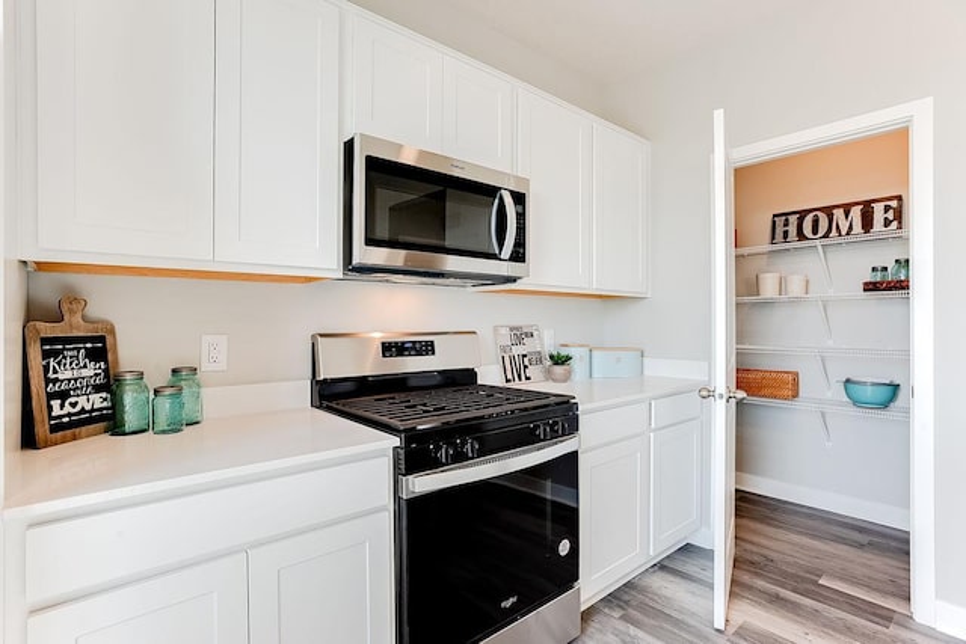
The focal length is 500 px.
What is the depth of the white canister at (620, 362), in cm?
278.1
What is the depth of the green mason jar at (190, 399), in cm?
152.1
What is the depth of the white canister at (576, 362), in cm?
270.9
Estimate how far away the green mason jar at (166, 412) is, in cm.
142.5
